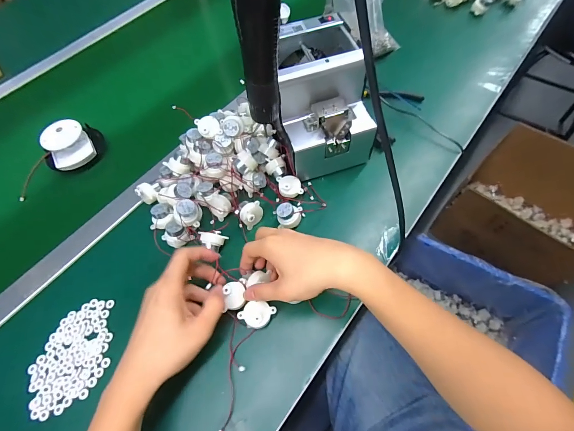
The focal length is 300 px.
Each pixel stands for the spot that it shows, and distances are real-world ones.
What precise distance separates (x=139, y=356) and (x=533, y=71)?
181.8 centimetres

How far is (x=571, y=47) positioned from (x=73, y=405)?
1584 millimetres

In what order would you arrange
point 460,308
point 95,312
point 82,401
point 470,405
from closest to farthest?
point 470,405 → point 82,401 → point 95,312 → point 460,308

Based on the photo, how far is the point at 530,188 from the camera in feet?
3.716

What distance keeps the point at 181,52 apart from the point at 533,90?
5.085 feet

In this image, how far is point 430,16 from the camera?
0.711 meters

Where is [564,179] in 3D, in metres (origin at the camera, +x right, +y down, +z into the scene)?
(0.939, -0.121, 1.018)

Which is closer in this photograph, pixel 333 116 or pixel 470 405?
pixel 470 405

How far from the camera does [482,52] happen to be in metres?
0.703

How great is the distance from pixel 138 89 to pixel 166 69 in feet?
0.281

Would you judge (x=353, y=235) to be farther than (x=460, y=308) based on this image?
No

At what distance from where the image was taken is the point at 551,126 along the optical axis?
141.7cm

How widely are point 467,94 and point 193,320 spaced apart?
2.694 ft

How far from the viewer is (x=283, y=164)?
17.97 inches

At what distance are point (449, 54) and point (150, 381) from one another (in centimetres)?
87.9

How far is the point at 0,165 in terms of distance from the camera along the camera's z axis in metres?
0.762

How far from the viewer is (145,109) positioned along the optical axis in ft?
2.460

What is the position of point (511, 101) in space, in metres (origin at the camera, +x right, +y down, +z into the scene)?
(1.098, -0.558, 1.473)

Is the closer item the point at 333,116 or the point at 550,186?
the point at 333,116

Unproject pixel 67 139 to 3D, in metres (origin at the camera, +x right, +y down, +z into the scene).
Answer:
(-0.362, -0.125, 0.495)

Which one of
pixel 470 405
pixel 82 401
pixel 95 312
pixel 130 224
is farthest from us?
pixel 130 224

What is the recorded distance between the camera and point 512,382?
0.253m

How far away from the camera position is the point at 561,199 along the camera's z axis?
1.053 metres
